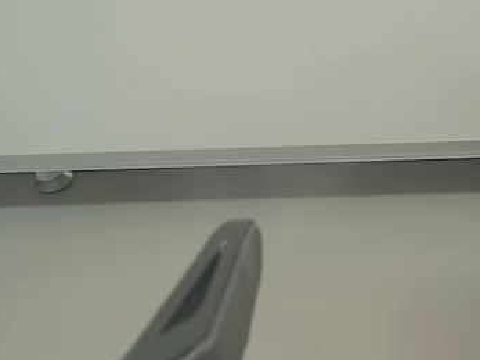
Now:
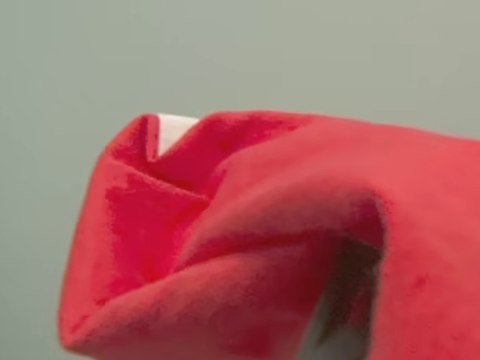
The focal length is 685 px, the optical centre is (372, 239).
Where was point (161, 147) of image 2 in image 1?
out of view
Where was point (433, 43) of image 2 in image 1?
out of view
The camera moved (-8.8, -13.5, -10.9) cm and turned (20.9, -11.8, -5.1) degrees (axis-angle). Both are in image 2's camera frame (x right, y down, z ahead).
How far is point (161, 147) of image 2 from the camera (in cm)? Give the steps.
Same point in image 1: out of view, so can't triangulate
Depth ≈ 16.2 cm
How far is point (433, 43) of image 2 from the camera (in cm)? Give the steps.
Same point in image 1: out of view, so can't triangulate
Depth ≈ 60.5 cm
